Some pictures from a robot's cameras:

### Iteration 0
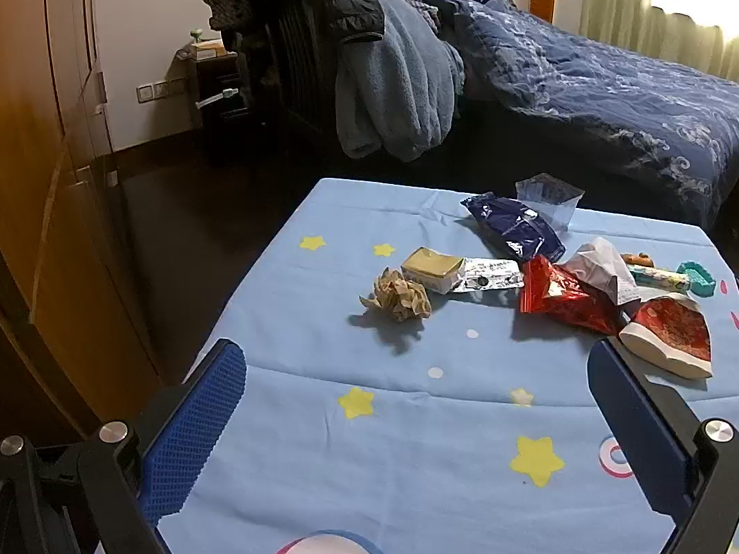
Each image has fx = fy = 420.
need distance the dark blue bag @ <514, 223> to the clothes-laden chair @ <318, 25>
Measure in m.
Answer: approx. 0.567 meters

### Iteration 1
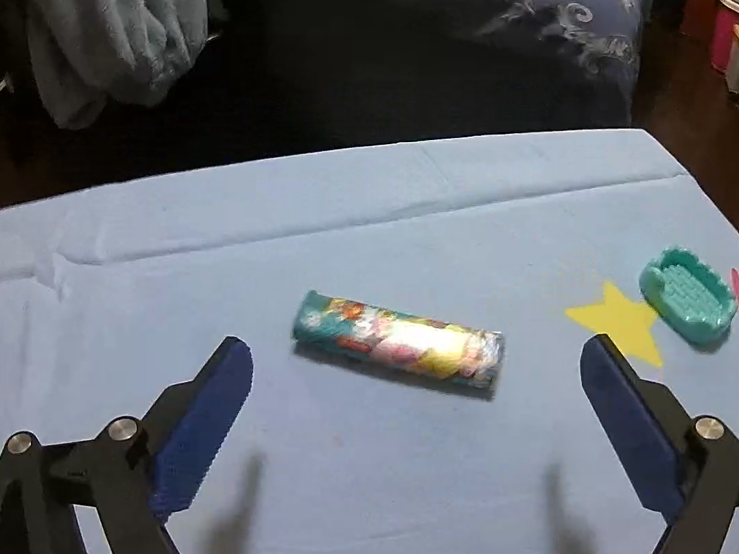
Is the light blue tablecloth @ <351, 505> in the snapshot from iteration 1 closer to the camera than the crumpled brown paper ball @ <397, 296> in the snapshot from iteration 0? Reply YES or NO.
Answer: YES
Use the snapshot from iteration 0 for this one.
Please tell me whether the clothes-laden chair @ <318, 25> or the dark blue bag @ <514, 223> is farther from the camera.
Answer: the clothes-laden chair
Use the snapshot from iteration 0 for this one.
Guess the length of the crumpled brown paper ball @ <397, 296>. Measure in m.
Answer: approx. 0.055 meters
